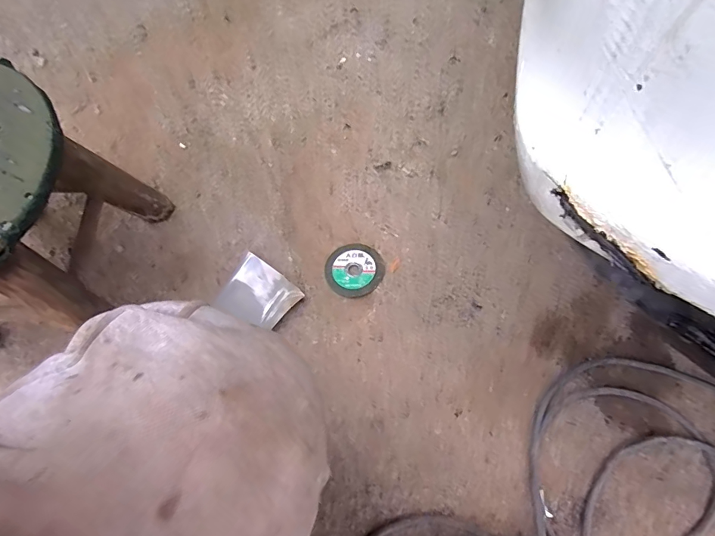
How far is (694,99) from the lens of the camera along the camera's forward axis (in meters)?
0.182

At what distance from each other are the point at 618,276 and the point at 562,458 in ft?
1.172

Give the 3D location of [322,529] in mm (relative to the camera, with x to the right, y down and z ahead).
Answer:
(-42, 306, 515)

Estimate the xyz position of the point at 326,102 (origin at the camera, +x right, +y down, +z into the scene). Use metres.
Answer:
(-0.054, -0.292, 0.778)

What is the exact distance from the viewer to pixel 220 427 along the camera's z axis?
17.1cm

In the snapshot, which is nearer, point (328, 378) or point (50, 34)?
point (328, 378)

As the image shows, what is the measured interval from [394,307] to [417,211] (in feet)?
0.535

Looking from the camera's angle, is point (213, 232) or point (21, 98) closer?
point (21, 98)

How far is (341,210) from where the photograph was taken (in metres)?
0.695

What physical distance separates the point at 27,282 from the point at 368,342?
39.0 cm

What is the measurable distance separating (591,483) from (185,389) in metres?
0.551

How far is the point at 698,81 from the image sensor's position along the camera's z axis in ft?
0.581

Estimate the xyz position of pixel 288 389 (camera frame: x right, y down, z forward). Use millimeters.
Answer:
(-31, 55, 200)

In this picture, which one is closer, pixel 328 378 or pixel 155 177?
pixel 328 378

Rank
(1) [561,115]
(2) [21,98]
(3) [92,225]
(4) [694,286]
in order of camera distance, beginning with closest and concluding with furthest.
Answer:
(4) [694,286] → (1) [561,115] → (2) [21,98] → (3) [92,225]

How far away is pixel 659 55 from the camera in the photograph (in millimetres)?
189

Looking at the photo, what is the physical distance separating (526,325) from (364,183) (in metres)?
0.326

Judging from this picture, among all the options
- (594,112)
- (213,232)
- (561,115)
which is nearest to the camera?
(594,112)

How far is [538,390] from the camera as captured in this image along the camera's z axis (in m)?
0.588

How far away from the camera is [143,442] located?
6.43 inches

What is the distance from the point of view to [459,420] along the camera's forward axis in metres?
0.571

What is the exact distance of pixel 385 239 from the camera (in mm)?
676

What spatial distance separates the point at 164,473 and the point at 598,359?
0.598 metres
